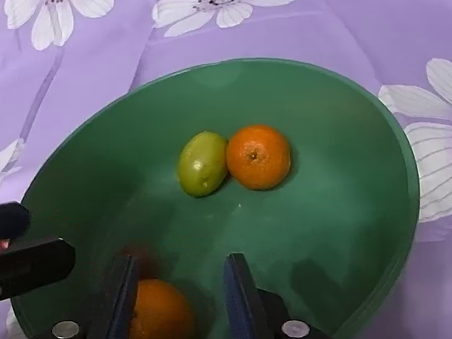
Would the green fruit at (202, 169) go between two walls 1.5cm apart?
No.
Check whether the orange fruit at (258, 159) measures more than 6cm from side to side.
No.
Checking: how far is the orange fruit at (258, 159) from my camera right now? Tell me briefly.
Depth: 21.8cm.
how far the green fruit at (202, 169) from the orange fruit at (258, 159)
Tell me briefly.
roughly 4.1cm
